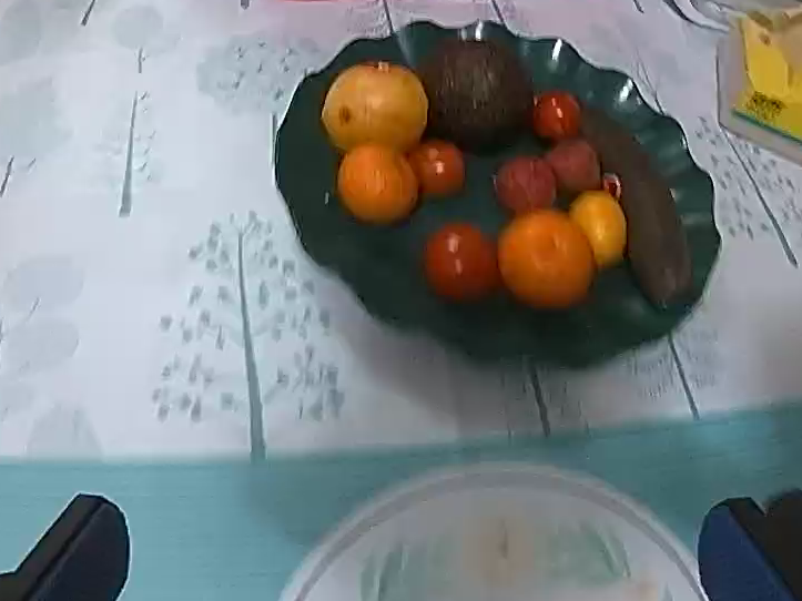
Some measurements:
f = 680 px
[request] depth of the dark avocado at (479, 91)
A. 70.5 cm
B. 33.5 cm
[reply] B
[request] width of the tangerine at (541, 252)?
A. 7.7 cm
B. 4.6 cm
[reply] B
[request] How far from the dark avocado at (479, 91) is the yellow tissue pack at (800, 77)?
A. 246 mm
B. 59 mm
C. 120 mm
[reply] A
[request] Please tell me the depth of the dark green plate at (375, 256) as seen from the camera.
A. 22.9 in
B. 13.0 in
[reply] B
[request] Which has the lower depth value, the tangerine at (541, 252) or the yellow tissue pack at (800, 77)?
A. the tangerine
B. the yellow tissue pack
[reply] A
